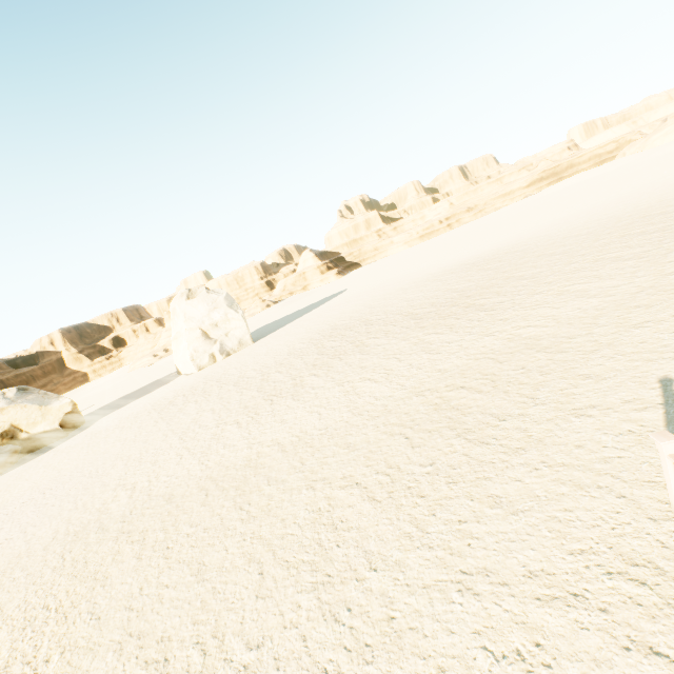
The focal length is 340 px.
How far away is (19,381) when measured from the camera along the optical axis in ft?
248

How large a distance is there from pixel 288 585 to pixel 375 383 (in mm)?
6580

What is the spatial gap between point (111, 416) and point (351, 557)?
26.7 m

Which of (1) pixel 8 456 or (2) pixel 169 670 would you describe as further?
(1) pixel 8 456

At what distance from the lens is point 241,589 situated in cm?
525

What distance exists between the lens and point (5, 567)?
9109 millimetres

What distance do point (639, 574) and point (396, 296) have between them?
22.3 metres

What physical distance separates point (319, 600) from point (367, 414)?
4905mm

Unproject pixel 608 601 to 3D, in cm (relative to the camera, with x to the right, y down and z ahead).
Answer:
(267, 261, 332)

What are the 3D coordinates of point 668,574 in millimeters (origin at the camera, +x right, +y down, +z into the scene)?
(3275, 2348, 3332)

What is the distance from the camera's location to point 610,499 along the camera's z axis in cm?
427

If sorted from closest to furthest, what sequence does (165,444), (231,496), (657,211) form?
(231,496), (165,444), (657,211)

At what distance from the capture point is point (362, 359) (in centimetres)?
1383

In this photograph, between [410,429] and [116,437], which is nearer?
[410,429]

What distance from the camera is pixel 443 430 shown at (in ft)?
23.1

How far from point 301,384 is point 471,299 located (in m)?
8.86

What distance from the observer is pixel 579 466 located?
4914mm

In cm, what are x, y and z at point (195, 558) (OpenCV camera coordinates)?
(-267, 418, 636)

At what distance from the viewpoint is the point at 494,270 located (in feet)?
65.8

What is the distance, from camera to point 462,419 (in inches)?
281

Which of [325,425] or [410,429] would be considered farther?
[325,425]

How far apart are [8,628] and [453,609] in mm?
8663

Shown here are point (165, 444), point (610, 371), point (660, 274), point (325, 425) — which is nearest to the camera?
point (610, 371)
